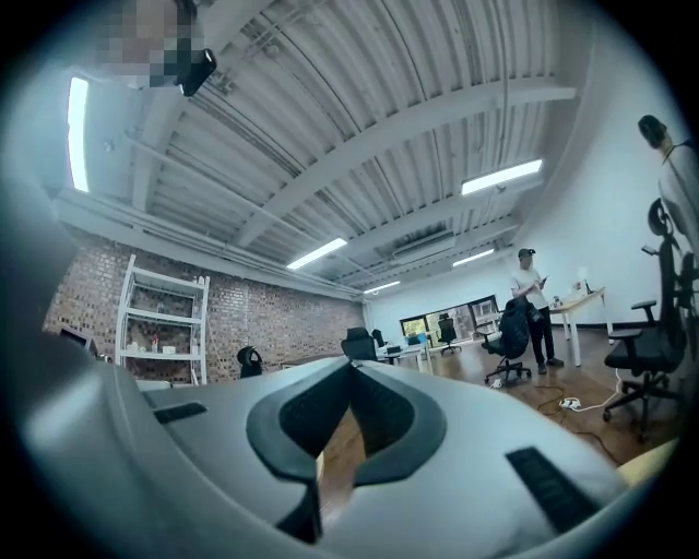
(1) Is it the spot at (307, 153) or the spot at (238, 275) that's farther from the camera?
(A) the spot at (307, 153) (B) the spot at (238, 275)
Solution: B
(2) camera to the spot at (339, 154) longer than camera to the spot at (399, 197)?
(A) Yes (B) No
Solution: B
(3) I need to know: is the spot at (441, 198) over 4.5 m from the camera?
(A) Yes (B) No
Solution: B
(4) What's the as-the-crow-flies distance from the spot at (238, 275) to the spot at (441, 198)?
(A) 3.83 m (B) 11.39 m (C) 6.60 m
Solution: A
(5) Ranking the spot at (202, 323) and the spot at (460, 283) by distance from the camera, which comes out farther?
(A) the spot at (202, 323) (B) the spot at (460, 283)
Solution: B
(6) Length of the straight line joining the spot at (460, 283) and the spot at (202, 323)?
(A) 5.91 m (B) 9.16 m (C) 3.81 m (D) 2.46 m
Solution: A
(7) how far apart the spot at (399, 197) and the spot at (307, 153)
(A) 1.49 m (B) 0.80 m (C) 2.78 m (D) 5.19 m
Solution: A
